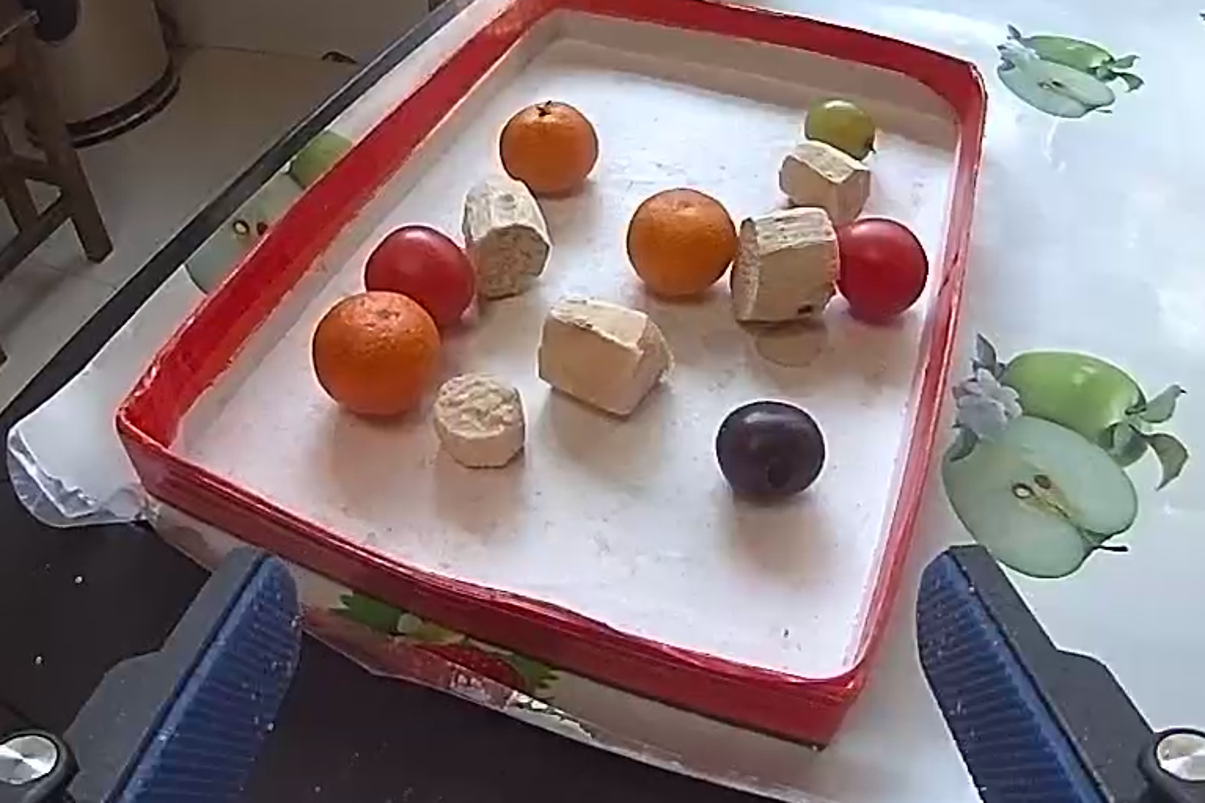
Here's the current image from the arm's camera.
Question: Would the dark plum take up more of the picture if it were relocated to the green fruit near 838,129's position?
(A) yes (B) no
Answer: B

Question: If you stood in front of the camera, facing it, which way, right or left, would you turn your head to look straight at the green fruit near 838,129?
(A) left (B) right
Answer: A

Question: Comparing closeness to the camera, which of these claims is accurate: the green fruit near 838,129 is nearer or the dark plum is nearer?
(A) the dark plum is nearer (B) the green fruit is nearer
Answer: A

